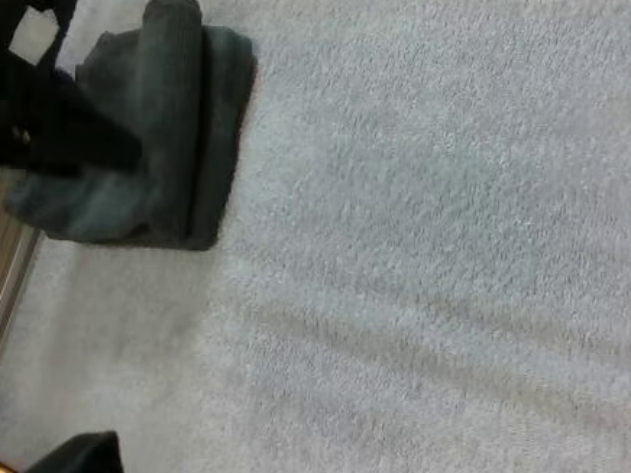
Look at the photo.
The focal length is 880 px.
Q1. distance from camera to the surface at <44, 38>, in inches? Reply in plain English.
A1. In this image, the depth of the surface at <44, 38> is roughly 51.6 in.

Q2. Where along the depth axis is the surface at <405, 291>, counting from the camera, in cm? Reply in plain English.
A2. Along the camera's viewing axis, the surface at <405, 291> is 46.2 cm out.

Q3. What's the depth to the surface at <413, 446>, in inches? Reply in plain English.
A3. Along the camera's viewing axis, the surface at <413, 446> is 16.9 in out.

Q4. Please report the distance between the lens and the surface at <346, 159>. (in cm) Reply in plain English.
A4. The camera is separated from the surface at <346, 159> by 52.2 cm.

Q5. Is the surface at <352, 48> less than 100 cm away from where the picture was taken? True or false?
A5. true

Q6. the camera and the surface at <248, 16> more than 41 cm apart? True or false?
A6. true

